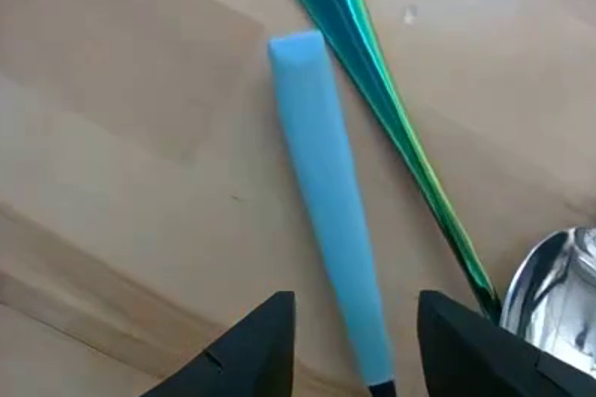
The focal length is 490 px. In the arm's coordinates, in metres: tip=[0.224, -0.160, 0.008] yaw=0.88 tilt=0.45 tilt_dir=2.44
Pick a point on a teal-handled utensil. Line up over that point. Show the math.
Teal-handled utensil: at (338, 223)
Spot straight below the gripper: (362, 313)
Offset right in the picture ≈ -0.006 m
Offset up in the picture ≈ 0.023 m
Picture right, in the arm's axes = (cos(yaw), sin(yaw)) = (cos(0.88), sin(0.88)) = (0.637, 0.771)
Picture up, in the arm's axes = (-sin(yaw), cos(yaw)) = (-0.771, 0.637)
Move = offset right * picture right + offset up * picture up = -0.006 * (0.637, 0.771) + 0.023 * (-0.771, 0.637) = (-0.022, 0.010) m
New position = tip + move = (0.224, -0.160) + (-0.022, 0.010) = (0.202, -0.150) m
Distance to move = sqrt((-0.022)^2 + 0.010^2) = 0.024 m
Lined up to begin with (within 0.02 m)? 0.024 >= 0.02, so no
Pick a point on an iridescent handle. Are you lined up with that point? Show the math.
Iridescent handle: at (402, 141)
Spot straight below the gripper: (362, 313)
Offset right in the picture ≈ 0.011 m
Offset up in the picture ≈ 0.047 m
Picture right, in the arm's axes = (cos(yaw), sin(yaw)) = (cos(0.88), sin(0.88)) = (0.637, 0.771)
Picture up, in the arm's axes = (-sin(yaw), cos(yaw)) = (-0.771, 0.637)
Move = offset right * picture right + offset up * picture up = 0.011 * (0.637, 0.771) + 0.047 * (-0.771, 0.637) = (-0.029, 0.038) m
New position = tip + move = (0.224, -0.160) + (-0.029, 0.038) = (0.195, -0.122) m
Distance to move = sqrt((-0.029)^2 + 0.038^2) = 0.048 m
Lined up (within 0.02 m)? 0.048 >= 0.02, so no
